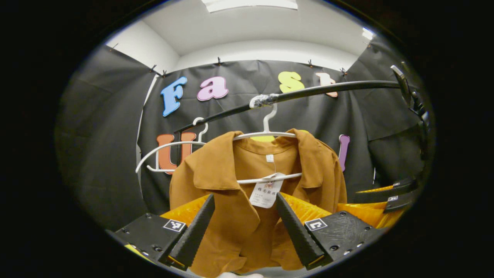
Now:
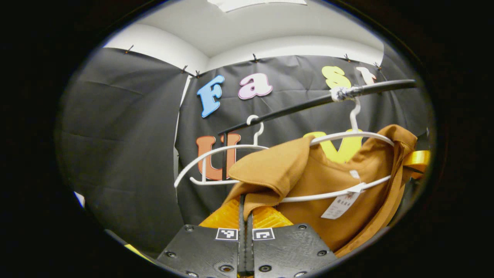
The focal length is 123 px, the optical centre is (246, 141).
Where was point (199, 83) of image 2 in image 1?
[164, 83]
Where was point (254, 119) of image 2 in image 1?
[199, 120]
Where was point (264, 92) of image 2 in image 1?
[220, 95]
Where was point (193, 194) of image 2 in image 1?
[156, 190]
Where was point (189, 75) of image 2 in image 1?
[156, 75]
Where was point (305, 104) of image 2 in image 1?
[234, 109]
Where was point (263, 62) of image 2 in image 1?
[225, 65]
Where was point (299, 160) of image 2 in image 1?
[213, 150]
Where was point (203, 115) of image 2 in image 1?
[164, 114]
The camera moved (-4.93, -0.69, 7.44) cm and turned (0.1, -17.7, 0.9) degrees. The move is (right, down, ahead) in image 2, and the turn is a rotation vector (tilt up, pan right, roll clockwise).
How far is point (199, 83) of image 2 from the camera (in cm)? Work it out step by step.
Match in image 1: (164, 83)
Lens distortion: too large to triangulate
Depth by eye ≈ 82.8 cm
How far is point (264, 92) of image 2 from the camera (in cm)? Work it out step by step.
Match in image 1: (220, 95)
Lens distortion: too large to triangulate
Depth by eye ≈ 63.9 cm
